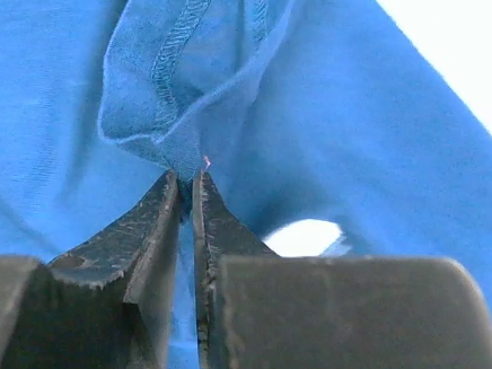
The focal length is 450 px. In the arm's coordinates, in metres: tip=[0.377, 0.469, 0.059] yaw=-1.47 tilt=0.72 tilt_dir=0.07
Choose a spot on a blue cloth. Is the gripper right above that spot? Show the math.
Blue cloth: pixel (61, 29)
Spot straight below the gripper: (185, 181)
Gap right in the picture ≈ -0.047 m
Gap up in the picture ≈ 0.052 m
Picture right, in the arm's axes = (cos(yaw), sin(yaw)) = (cos(-1.47), sin(-1.47)) = (0.101, -0.995)
Picture up, in the arm's axes = (-sin(yaw), cos(yaw)) = (0.995, 0.101)
Move = gap right × picture right + gap up × picture up = -0.047 × (0.101, -0.995) + 0.052 × (0.995, 0.101) = (0.047, 0.052) m
Target = tip + move = (0.377, 0.469) + (0.047, 0.052) = (0.424, 0.521) m
Distance to move = √(0.047² + 0.052²) = 0.070 m
Lined up (within 0.02 m)? 0.070 ≥ 0.02, so no
